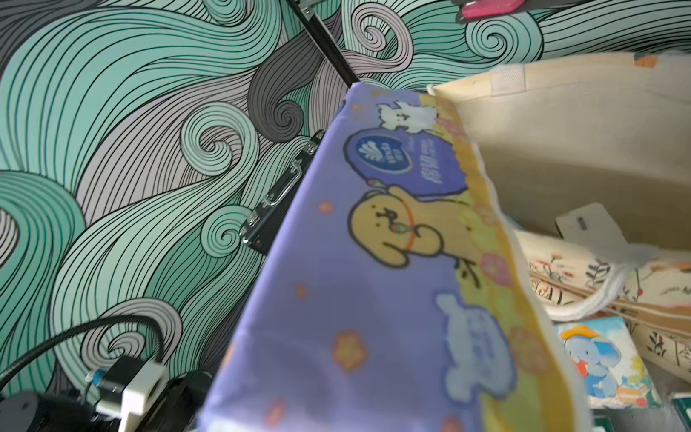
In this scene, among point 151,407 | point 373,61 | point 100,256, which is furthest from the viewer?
point 373,61

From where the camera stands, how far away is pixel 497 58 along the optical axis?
1.766 ft

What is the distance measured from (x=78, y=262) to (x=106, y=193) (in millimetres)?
129

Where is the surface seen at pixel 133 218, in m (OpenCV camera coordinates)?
(-0.431, 0.002, 0.622)

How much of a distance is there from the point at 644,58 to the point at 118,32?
772 mm

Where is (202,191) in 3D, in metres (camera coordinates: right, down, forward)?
(-0.329, -0.056, 0.690)

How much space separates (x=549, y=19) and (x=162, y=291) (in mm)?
918

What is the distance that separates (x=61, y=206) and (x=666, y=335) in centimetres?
92.8

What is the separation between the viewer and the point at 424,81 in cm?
70.1

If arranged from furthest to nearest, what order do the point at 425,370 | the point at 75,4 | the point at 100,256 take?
the point at 100,256
the point at 75,4
the point at 425,370

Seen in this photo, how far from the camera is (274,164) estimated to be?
0.782m

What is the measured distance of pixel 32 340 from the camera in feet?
1.905

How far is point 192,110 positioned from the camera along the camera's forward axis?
63.6 cm

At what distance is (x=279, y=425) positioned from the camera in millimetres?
46

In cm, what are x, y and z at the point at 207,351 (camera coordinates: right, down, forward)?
(-35.9, 32.8, 80.5)

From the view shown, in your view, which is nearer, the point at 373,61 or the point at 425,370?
the point at 425,370

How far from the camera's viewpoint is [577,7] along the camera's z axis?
394 millimetres

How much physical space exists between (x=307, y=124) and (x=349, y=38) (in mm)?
239

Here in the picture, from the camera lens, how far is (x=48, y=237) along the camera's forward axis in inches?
21.68

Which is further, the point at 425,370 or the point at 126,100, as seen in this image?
the point at 126,100

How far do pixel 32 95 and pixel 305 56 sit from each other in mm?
522

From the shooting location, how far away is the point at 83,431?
34.7 centimetres

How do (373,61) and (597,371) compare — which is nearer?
(597,371)
